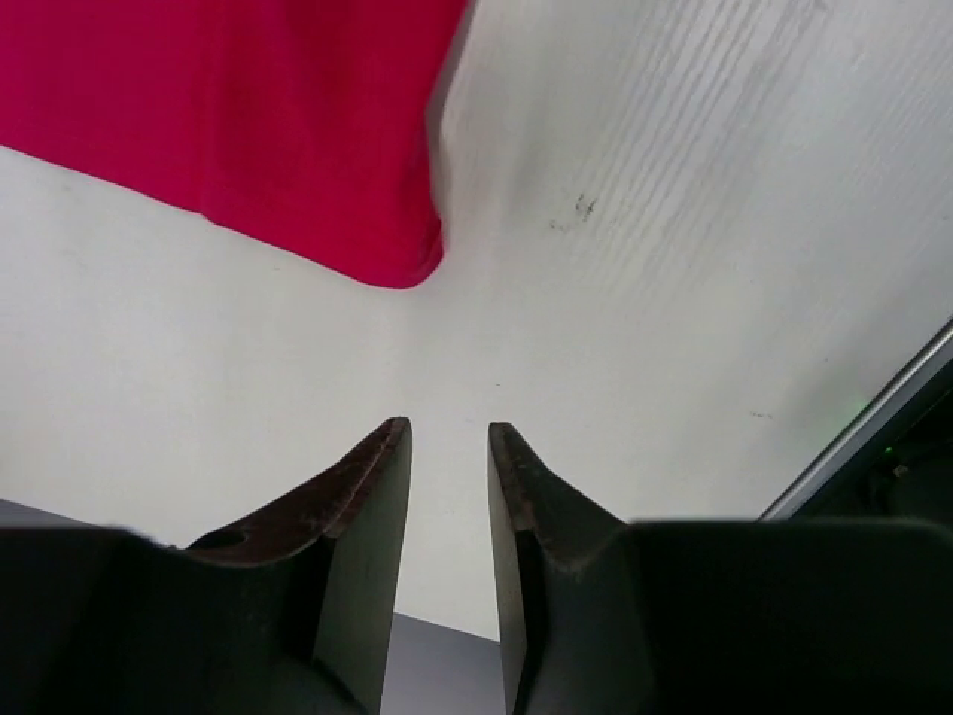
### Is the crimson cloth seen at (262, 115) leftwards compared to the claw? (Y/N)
Y

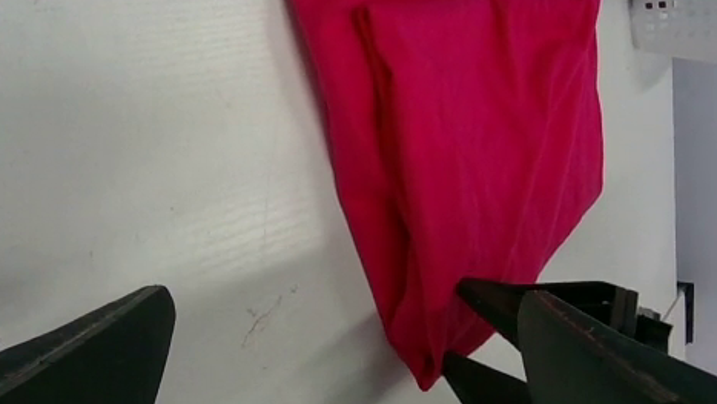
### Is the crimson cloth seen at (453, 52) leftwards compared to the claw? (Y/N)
N

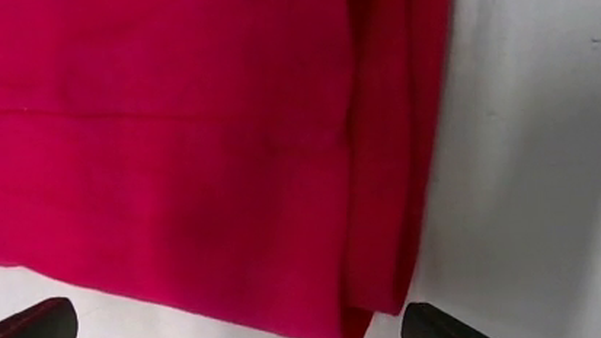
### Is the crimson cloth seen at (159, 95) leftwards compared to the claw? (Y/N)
Y

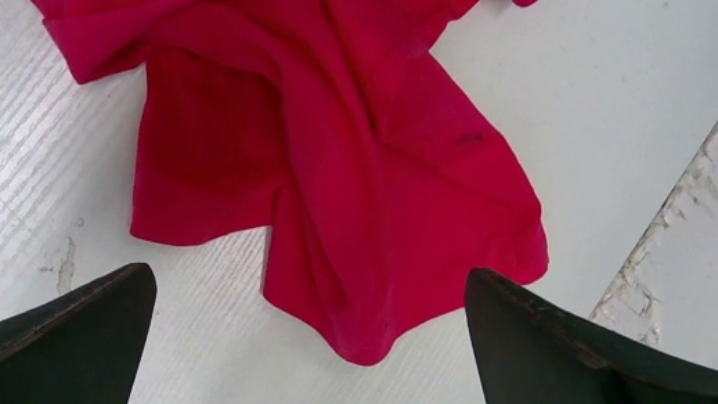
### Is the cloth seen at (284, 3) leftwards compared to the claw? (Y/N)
Y

